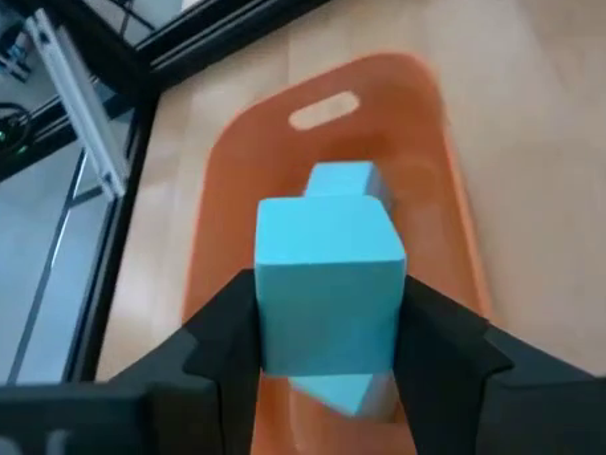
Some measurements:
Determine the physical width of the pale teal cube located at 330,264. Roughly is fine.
3 cm.
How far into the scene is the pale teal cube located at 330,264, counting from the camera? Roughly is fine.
8 cm.
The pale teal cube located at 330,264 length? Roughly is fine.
4 cm.
